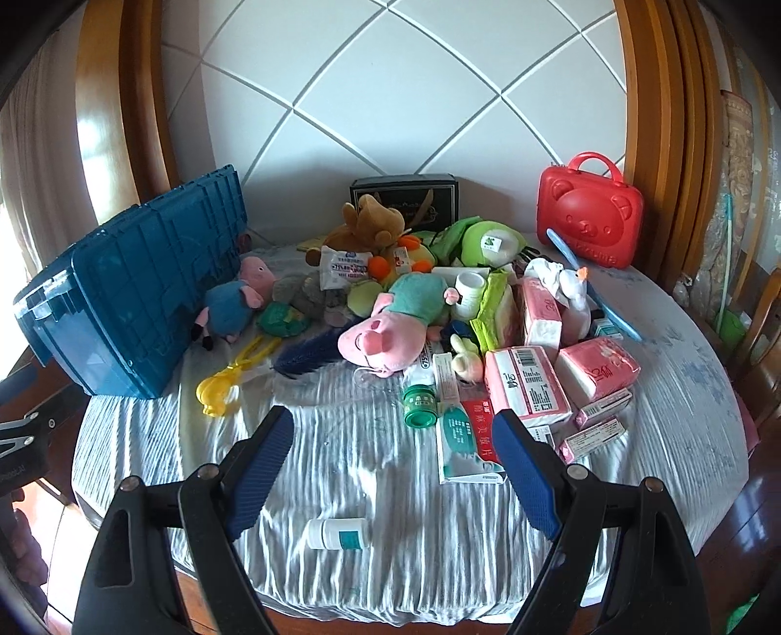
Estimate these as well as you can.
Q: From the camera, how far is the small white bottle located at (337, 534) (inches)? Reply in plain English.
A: The small white bottle located at (337, 534) has a depth from the camera of 9.3 in.
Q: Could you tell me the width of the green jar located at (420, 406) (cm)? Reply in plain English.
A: The real width of the green jar located at (420, 406) is roughly 4.1 cm.
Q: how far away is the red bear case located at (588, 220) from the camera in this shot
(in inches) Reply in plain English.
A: The z-distance from the camera to the red bear case located at (588, 220) is 23.4 in.
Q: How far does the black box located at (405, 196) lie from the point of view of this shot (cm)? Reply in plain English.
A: The black box located at (405, 196) appears at a camera distance of 70.8 cm.
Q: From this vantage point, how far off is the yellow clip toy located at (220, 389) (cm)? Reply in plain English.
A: Along the camera's viewing axis, the yellow clip toy located at (220, 389) is 37.9 cm out.
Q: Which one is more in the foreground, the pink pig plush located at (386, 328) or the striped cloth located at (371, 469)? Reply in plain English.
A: Looking at the pink pig plush located at (386, 328) and the striped cloth located at (371, 469), what sits nearer the lens is the striped cloth.
